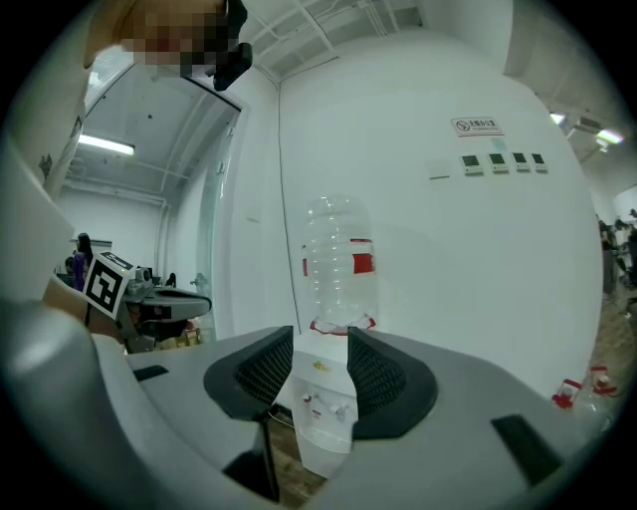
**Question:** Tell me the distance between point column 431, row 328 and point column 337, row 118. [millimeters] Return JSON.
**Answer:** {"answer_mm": 1186}

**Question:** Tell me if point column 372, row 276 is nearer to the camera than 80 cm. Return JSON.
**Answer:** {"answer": true}

